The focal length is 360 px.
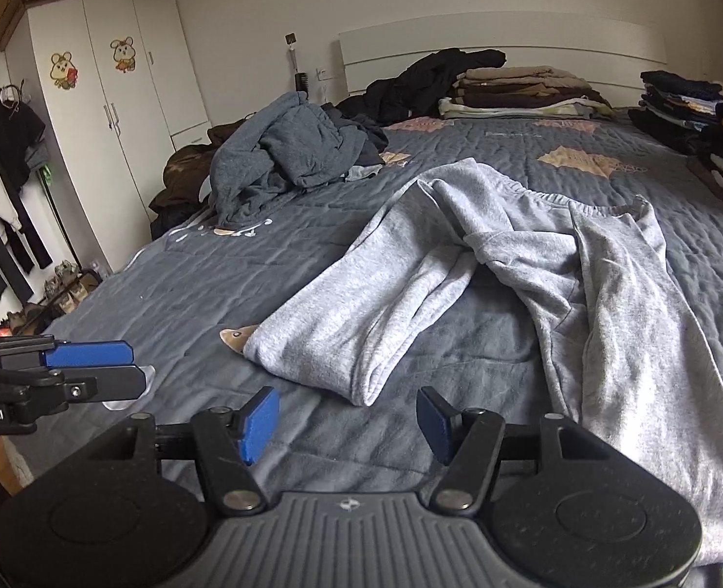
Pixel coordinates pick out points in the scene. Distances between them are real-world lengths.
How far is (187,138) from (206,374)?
2.37 meters

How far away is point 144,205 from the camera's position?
6.160ft

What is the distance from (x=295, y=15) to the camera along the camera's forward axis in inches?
64.84

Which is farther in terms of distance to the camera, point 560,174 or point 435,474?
point 560,174

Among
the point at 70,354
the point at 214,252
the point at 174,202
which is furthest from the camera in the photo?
the point at 174,202

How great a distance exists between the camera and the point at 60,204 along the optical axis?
1.52 metres

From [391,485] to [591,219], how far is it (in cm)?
39.9

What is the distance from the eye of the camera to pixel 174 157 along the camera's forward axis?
1332 mm

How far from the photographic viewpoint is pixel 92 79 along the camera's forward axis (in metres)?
1.35

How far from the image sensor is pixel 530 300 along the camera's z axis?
31.5 cm

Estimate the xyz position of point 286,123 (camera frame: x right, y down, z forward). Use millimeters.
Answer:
(-152, -354, 680)

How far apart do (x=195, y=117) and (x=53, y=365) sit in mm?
2572

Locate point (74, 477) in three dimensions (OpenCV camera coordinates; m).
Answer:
(-0.054, 0.034, 0.045)

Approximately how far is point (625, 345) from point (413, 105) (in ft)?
4.43

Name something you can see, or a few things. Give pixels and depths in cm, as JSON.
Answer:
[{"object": "bed", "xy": [205, 291], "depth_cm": 47.7}, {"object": "grey sweatpants", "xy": [522, 281], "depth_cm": 32.1}]

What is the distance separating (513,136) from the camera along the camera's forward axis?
0.94 m

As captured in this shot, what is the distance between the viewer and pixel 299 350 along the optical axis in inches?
12.14

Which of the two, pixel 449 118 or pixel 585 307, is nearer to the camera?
pixel 585 307
